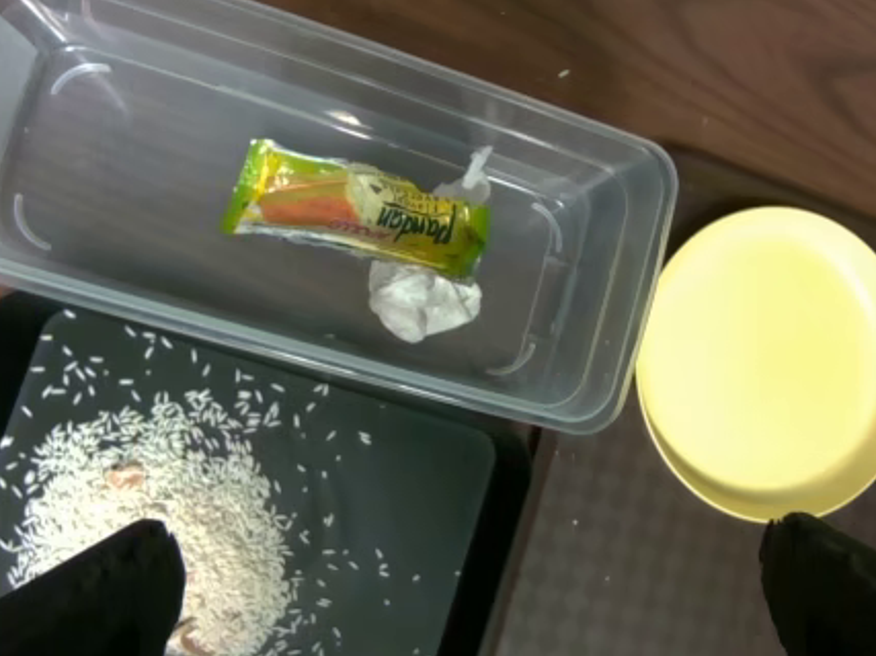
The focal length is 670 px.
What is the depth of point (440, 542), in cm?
37.3
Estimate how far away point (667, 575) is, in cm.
39.4
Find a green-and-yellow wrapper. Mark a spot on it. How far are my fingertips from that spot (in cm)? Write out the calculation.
Where the fingertips would meet: at (459, 553), depth: about 9.5 cm
Green-and-yellow wrapper: at (308, 199), depth: about 33.7 cm
Forward = object depth - fingertip depth = 33.7 - 9.5 = 24.2 cm
Right of the fingertips: about -7.9 cm
Down from the fingertips: about -9.3 cm
Straight-line distance = sqrt(forward^2 + right^2 + down^2) = sqrt(24.2^2 + (-7.9)^2 + (-9.3)^2) = 27.1 cm
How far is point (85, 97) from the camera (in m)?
0.35
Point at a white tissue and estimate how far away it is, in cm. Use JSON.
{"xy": [423, 304], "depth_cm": 34.4}
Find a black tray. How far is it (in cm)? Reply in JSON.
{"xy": [431, 490], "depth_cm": 37.3}
